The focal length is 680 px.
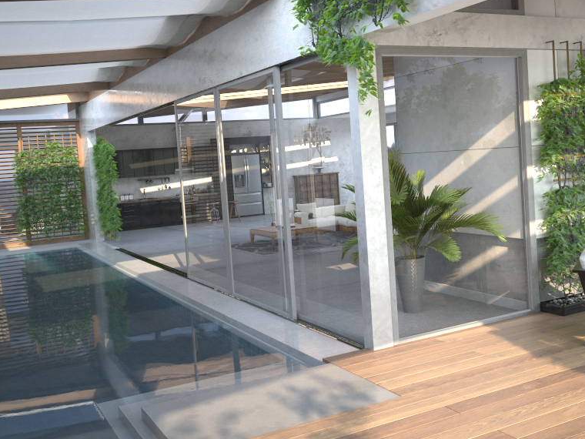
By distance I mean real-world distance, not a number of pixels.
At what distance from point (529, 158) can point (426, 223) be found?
139 centimetres

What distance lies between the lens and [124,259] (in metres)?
13.5

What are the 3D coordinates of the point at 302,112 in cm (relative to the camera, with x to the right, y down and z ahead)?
(11, -109, 692)

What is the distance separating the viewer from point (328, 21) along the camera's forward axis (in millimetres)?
5881

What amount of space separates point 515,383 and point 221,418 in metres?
2.10

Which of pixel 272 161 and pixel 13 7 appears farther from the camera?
pixel 272 161

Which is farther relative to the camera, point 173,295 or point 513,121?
point 173,295

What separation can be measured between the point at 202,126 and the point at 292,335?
375 cm

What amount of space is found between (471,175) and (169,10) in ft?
12.3

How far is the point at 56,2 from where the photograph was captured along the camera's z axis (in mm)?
6687

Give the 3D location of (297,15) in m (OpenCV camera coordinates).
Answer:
(0.05, -1.90, 6.29)

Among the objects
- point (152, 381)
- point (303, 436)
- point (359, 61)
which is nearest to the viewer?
point (303, 436)

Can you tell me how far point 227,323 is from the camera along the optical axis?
7.78 metres

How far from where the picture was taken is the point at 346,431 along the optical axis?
4.30 meters

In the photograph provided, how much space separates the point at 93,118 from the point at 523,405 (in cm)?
1363

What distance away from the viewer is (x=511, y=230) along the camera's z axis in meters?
6.72

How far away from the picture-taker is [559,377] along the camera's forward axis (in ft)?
16.3

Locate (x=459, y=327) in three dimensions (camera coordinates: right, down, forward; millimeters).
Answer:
(1573, 1020, 6427)

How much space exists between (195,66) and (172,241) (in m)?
7.27

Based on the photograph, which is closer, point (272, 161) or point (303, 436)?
point (303, 436)

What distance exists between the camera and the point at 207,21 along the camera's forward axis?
349 inches

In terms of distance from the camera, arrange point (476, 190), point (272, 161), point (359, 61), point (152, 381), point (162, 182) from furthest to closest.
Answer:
1. point (162, 182)
2. point (272, 161)
3. point (476, 190)
4. point (152, 381)
5. point (359, 61)

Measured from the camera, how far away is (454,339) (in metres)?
6.14
